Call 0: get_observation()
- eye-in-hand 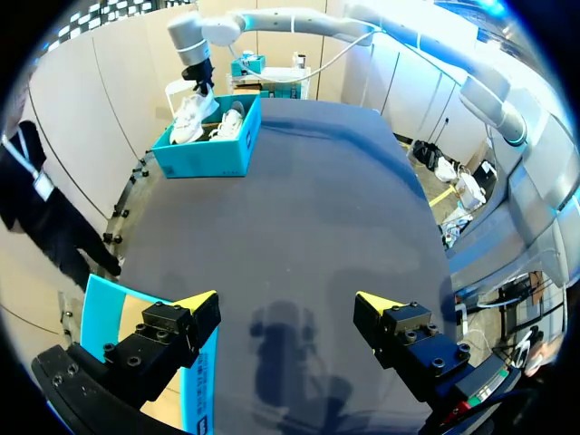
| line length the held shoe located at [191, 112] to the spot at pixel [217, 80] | 228.6 cm |
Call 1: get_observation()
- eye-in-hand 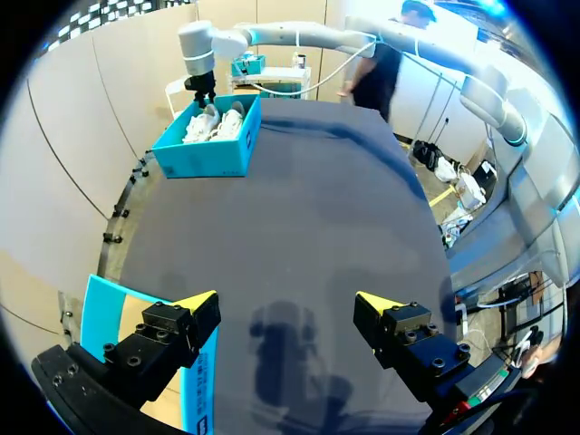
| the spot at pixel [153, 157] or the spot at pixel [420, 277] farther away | the spot at pixel [153, 157] |
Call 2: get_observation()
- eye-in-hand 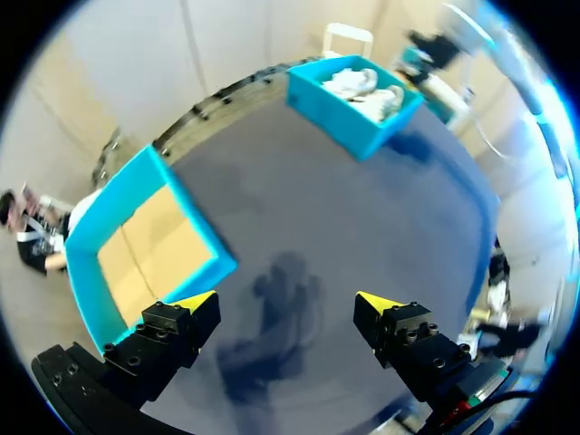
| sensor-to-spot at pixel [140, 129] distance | 104.2 cm |
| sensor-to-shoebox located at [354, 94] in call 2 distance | 47.9 cm |
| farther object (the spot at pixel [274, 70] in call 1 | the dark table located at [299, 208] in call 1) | the spot at pixel [274, 70] in call 1 |
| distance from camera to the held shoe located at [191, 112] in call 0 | 49.9 cm |
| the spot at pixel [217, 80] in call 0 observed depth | 198.3 cm |
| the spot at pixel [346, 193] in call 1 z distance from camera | 55.5 cm |
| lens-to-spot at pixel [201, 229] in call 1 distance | 47.5 cm |
